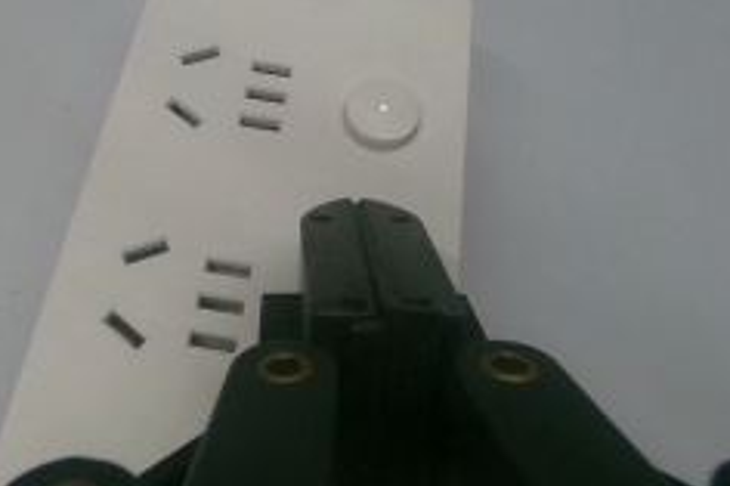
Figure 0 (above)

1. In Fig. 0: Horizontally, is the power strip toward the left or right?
left
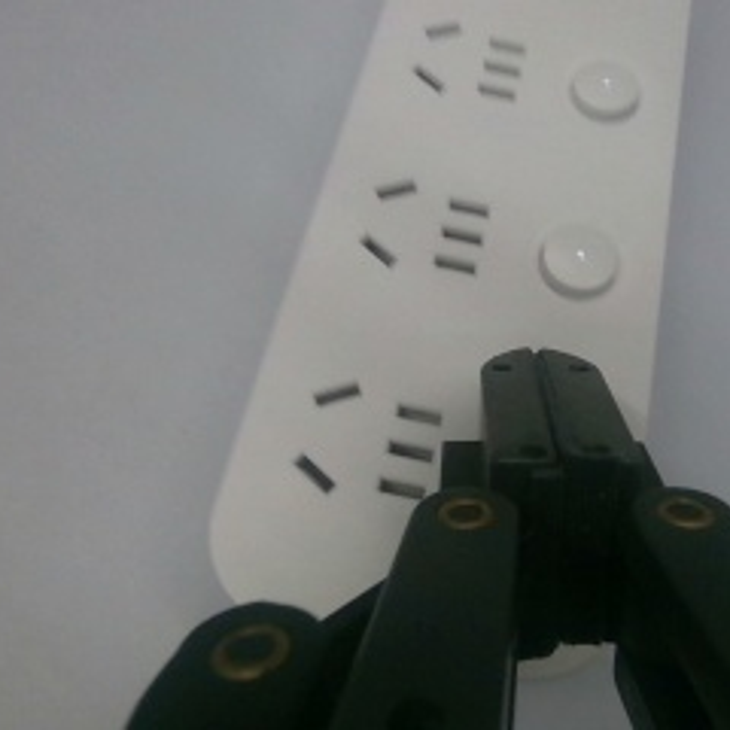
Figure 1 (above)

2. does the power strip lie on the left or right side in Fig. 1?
right
